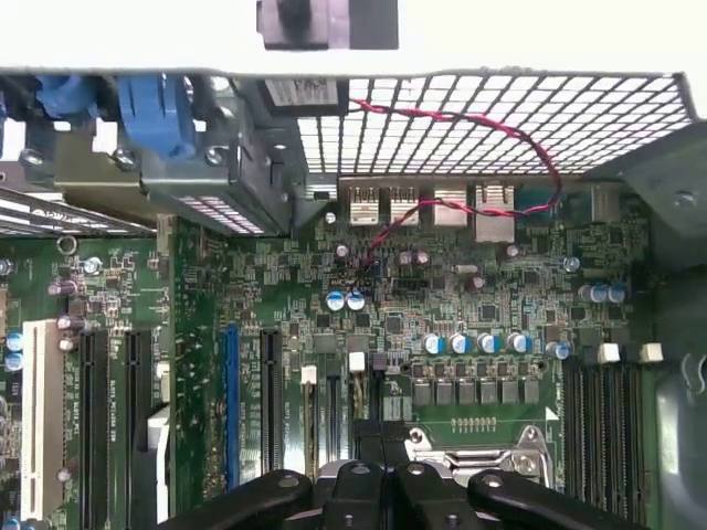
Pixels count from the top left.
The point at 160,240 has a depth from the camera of 141 millimeters.
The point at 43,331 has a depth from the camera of 189 millimeters.
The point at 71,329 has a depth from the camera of 195 millimeters.
